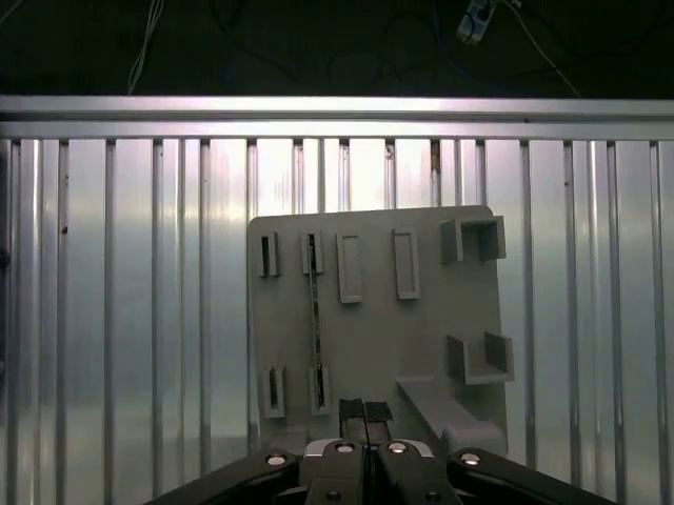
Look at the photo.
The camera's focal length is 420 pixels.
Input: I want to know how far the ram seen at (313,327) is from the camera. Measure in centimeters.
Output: 34.1 cm.
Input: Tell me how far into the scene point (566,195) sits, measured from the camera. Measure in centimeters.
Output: 36.9 cm.
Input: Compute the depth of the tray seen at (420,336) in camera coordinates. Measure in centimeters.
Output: 34.8 cm.
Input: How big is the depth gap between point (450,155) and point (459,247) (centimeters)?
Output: 4.9 cm.
